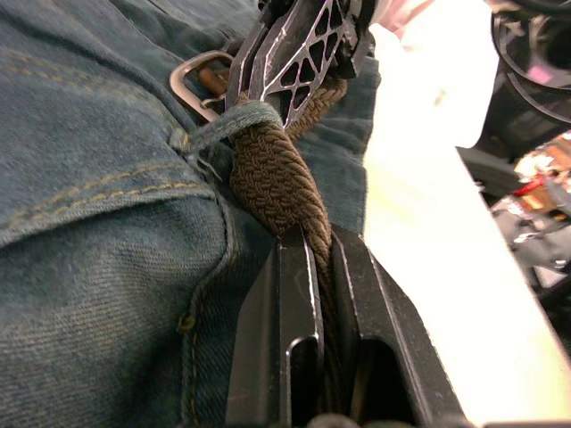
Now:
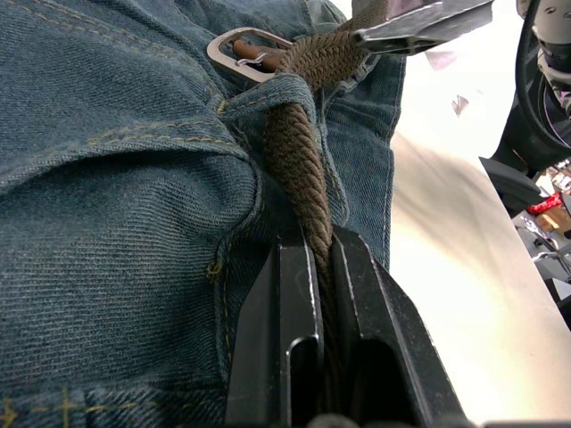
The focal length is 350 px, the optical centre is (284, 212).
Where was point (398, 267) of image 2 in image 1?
hidden
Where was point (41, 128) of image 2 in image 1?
out of view
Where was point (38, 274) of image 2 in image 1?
out of view
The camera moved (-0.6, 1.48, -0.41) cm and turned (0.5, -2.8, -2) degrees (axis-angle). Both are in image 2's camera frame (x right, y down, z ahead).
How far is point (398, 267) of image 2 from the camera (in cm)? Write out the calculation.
Same point in image 1: hidden, so can't triangulate
Depth ≈ 15.7 cm
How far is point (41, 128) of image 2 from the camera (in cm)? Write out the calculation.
Same point in image 1: out of view, so can't triangulate
Depth ≈ 8.9 cm
